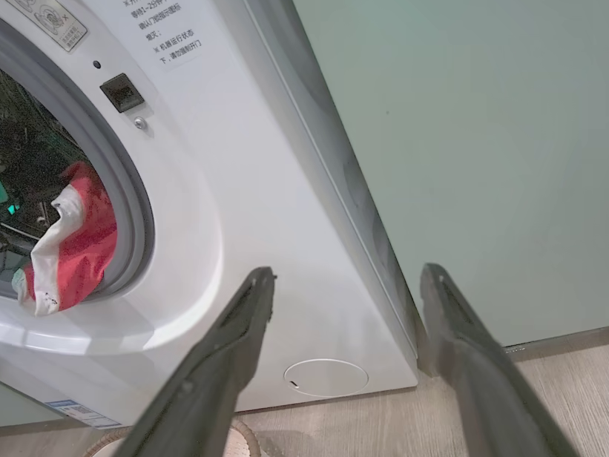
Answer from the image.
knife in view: No
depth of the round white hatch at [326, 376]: 481 mm
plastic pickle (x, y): Not found
